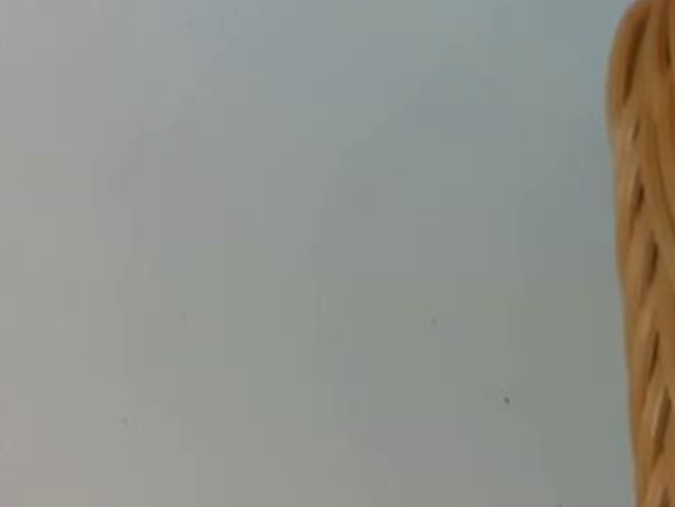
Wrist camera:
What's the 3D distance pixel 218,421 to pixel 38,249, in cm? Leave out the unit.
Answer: 5.3
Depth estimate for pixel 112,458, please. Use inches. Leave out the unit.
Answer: 11.2
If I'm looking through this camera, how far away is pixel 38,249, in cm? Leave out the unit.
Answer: 29.3
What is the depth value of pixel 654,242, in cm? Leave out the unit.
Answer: 16.5
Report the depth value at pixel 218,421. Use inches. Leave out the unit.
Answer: 11.6
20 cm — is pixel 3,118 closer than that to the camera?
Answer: No
